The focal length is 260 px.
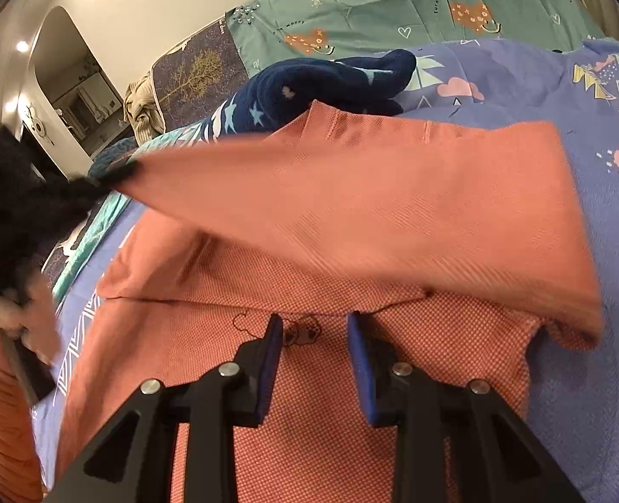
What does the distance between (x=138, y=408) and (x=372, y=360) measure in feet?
0.245

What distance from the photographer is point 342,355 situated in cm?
10.6

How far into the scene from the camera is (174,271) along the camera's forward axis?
19.5cm

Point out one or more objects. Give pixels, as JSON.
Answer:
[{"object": "orange sleeve", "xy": [1, 430]}, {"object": "coral shirt", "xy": [356, 204]}]

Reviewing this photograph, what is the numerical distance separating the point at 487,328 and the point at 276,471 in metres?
0.102

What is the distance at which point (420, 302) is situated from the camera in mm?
106

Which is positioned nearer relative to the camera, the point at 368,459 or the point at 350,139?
the point at 368,459

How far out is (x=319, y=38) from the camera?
690 mm

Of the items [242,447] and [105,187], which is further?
[105,187]

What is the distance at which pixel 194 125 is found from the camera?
2.124ft

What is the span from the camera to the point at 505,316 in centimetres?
8.0

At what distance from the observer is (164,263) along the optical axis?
21.0cm

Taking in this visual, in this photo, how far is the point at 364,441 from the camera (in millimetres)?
78

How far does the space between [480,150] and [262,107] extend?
197 mm

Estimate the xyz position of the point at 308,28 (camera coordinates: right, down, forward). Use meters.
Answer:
(-0.008, -0.788, 0.680)

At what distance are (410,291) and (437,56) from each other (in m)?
0.507

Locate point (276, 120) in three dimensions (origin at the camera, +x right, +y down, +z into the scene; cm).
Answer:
(-3.2, -12.4, 22.7)

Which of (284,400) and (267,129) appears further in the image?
(267,129)
